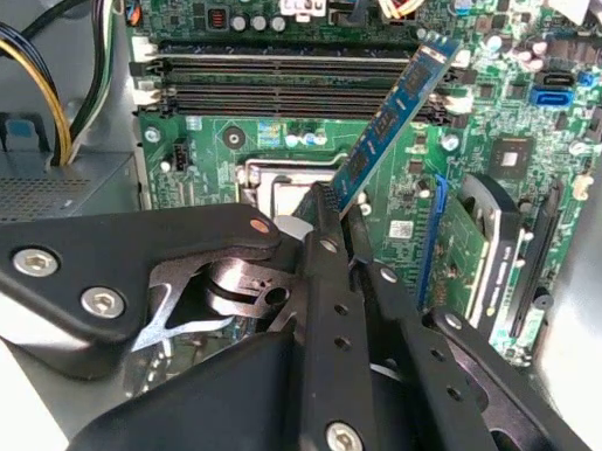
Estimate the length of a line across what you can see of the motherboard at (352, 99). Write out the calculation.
Physical size: about 25.2 cm
Edges: (127, 2), (585, 200)
Size in pixels = sqrt((585 - 127)^2 + (200 - 2)^2) = 499 px
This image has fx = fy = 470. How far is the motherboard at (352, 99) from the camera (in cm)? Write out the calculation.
Distance = focal length * physical size / size in pixels = 470 * 25.2 / 499 = 23.7 cm
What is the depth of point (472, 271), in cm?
20.4
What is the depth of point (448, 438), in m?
0.075
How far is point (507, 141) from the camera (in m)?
0.241
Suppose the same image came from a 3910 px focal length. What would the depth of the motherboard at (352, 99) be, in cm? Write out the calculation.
Distance = focal length * physical size / size in pixels = 3910 * 25.2 / 499 = 197.5 cm
